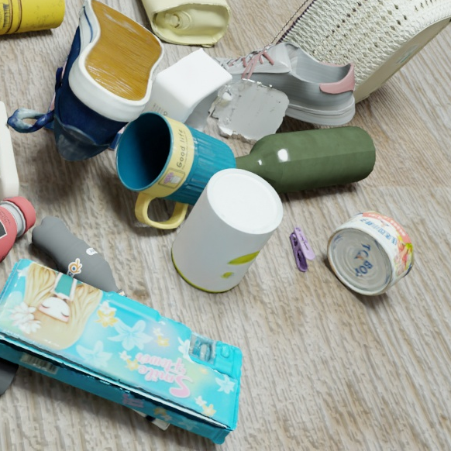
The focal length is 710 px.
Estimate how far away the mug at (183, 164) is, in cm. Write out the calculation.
Edge pixels: (218, 139), (138, 221)
Actual span ≈ 12.2 cm
Apparent span = √((218 - 138)² + (221 - 139)²) = 115 px
Distance = focal length · actual span / apparent span = 710 · 12.2 / 115 = 75.3 cm
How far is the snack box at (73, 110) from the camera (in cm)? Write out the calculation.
Edge pixels: (77, 37), (89, 157)
Actual span ≈ 14.4 cm
Apparent span = √((89 - 77)² + (157 - 37)²) = 121 px
Distance = focal length · actual span / apparent span = 710 · 14.4 / 121 = 84.5 cm
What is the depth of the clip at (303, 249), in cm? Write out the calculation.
Edge pixels: (296, 227), (306, 271)
Actual span ≈ 5.1 cm
Apparent span = √((306 - 296)² + (271 - 227)²) = 45 px
Distance = focal length · actual span / apparent span = 710 · 5.1 / 45 = 80.5 cm
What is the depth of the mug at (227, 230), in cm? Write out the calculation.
Edge pixels: (260, 177), (189, 284)
Actual span ≈ 13.0 cm
Apparent span = √((260 - 189)² + (284 - 177)²) = 128 px
Distance = focal length · actual span / apparent span = 710 · 13.0 / 128 = 72.1 cm
